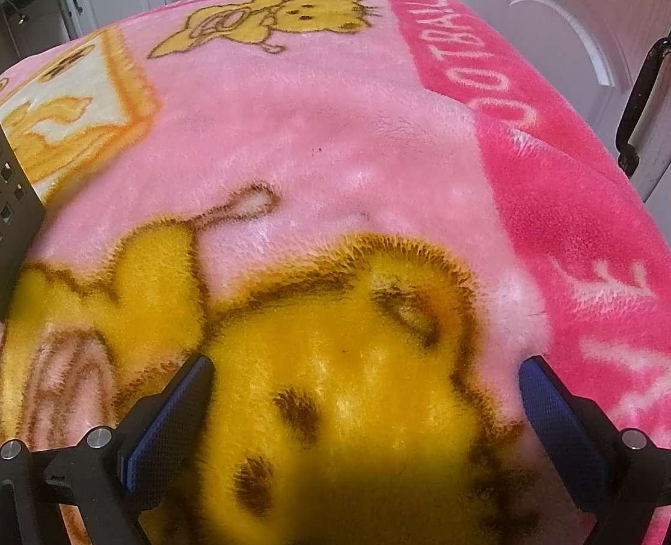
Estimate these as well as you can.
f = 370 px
Find the distance between pixel (x=88, y=241) and the camera. Reply in plain English.
I'd say 123 mm.
Assess if pixel (x=395, y=526) is at a larger distance from the camera than pixel (x=507, y=114). (Y/N)
N
Tell me which of pixel (x=74, y=213) and pixel (x=356, y=521) is more distant from the lens. Reply in plain English.
I think pixel (x=74, y=213).
Estimate the camera's range to pixel (x=157, y=417). Reply in plain English.
About 75 mm from the camera.
From the camera, how far is pixel (x=599, y=285)? Reply in plain English.
About 94 mm from the camera.
